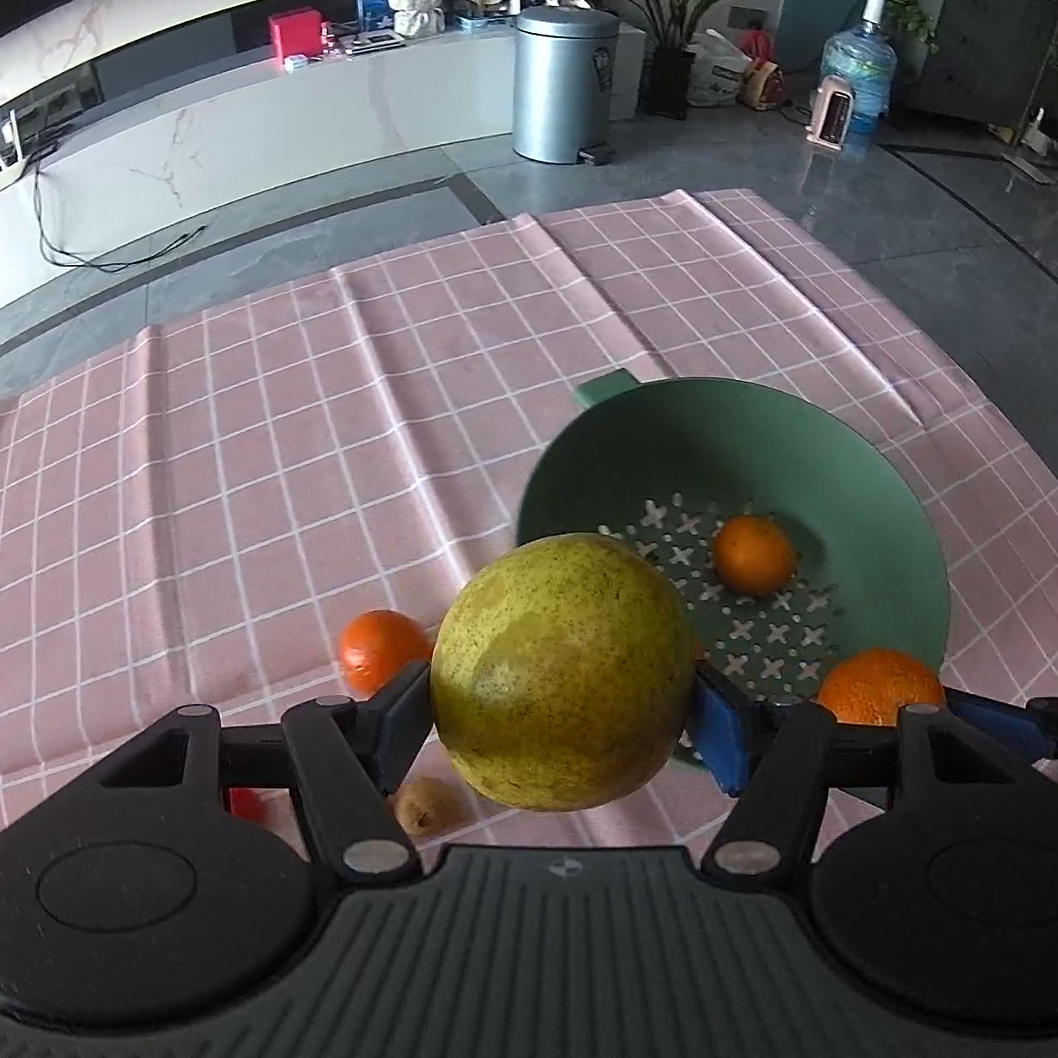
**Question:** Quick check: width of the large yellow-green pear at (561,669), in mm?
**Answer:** Approximately 54 millimeters.

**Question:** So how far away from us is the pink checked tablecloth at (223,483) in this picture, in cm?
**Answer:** It's 34.3 centimeters away.

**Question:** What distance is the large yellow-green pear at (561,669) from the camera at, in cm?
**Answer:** Approximately 11.4 centimeters.

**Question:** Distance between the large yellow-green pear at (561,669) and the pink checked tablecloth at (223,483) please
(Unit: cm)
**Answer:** Around 31.2 centimeters, point to point.

